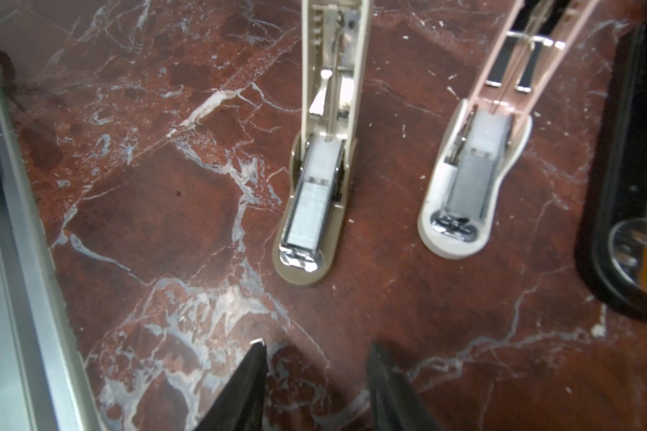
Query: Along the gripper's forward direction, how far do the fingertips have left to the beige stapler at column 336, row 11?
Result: That'd be 38 millimetres.
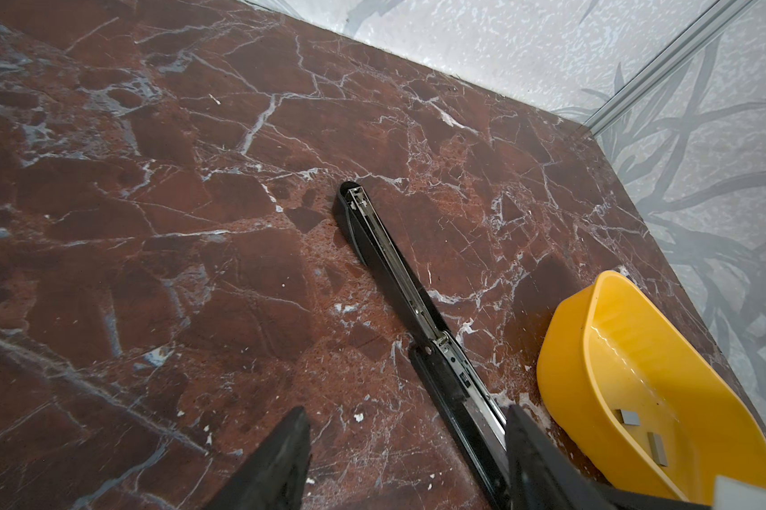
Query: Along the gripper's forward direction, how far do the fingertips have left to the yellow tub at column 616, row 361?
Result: That'd be 193 millimetres.
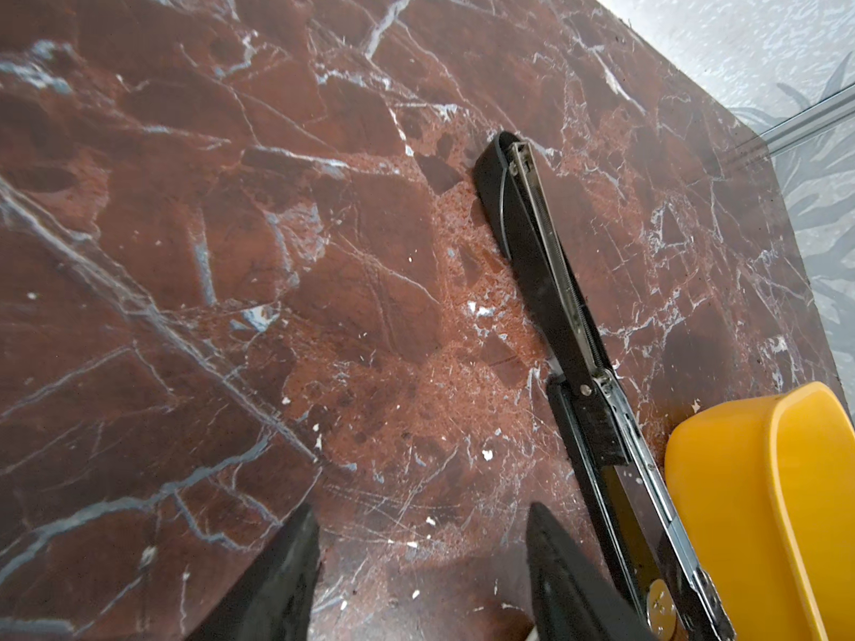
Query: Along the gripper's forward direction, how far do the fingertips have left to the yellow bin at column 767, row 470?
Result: That'd be 73 millimetres.
